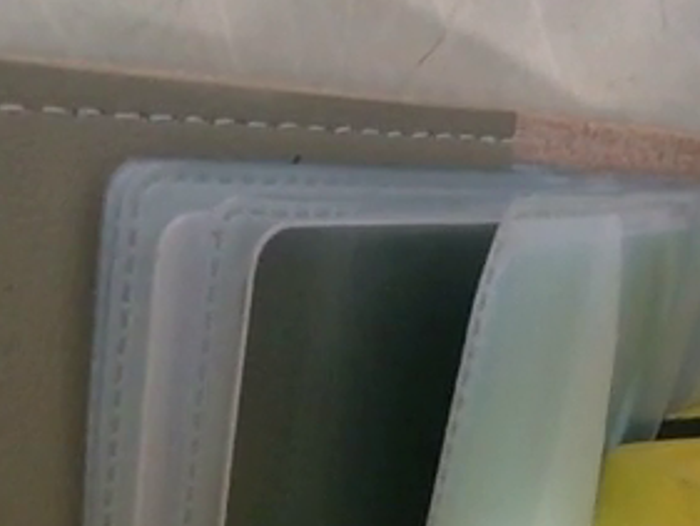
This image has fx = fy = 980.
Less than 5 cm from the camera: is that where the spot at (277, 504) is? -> Nope.
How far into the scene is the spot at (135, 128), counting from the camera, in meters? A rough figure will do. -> 0.08
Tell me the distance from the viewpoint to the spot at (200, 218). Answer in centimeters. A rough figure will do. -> 8
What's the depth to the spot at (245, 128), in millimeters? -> 88
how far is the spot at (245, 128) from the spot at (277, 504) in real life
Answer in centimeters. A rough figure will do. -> 3
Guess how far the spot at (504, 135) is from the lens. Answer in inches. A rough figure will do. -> 4
